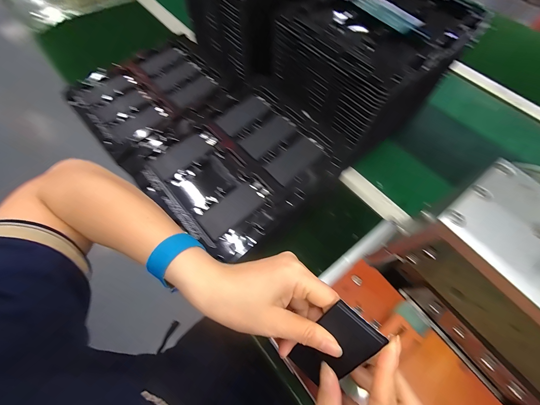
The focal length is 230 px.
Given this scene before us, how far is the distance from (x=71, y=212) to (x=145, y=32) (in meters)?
0.863

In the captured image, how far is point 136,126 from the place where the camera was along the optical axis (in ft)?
1.348

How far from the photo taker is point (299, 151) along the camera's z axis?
0.337m

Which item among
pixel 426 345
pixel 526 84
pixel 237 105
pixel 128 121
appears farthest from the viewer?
pixel 526 84

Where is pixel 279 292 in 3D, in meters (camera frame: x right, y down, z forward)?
(0.008, 0.071, 0.180)

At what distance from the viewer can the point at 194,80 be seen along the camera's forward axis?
0.453 metres

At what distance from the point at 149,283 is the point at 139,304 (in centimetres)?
3.8

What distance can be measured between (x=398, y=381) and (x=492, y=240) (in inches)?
4.61

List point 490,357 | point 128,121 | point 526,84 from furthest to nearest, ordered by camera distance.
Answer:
point 526,84 > point 128,121 > point 490,357

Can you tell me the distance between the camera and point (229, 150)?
338mm

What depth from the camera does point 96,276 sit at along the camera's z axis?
34.4cm

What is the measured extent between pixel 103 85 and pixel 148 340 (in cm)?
50.3

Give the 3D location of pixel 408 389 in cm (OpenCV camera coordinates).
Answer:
(9.8, 13.2, 16.1)

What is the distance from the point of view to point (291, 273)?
18.2 cm

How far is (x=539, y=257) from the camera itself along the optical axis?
14.0 cm

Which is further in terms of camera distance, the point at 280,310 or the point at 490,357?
the point at 490,357

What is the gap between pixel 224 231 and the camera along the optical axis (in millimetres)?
295

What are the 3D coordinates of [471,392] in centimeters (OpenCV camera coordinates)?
(19.4, 18.2, 21.8)

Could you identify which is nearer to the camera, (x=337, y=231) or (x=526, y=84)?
(x=337, y=231)

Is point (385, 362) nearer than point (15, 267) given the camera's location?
Yes

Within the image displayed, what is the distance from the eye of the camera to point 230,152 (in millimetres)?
338

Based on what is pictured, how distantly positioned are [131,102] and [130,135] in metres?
0.086

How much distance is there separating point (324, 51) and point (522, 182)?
27.5 cm
